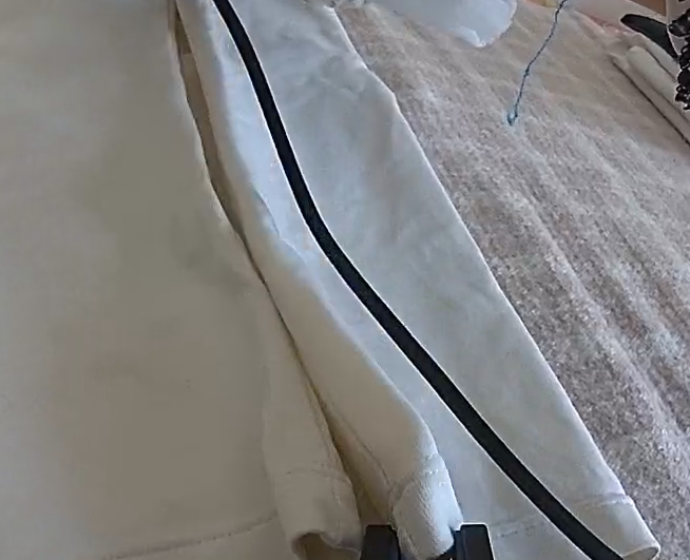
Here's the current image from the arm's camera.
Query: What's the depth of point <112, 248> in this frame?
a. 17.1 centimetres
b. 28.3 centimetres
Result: a
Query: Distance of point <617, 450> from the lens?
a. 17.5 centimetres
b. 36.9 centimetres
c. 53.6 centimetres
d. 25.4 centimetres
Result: a
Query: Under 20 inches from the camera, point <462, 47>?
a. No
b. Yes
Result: b
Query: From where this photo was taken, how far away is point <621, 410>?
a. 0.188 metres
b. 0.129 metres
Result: a
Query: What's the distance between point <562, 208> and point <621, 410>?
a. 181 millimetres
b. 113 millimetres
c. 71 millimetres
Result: b
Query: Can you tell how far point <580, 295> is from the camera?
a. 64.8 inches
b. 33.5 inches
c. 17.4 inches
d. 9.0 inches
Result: d
